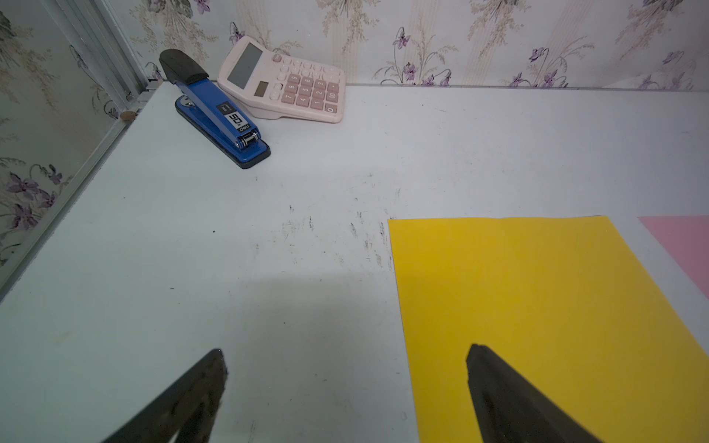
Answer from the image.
The calculator is to the right of the end effector, true? (Y/N) N
How far forward along the approach axis does the yellow paper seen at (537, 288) sit relative to the gripper's fingertips, in centimeters? A rough figure will do. Just the number. 9
Should the end effector go left or right so it's aligned with the yellow paper? right
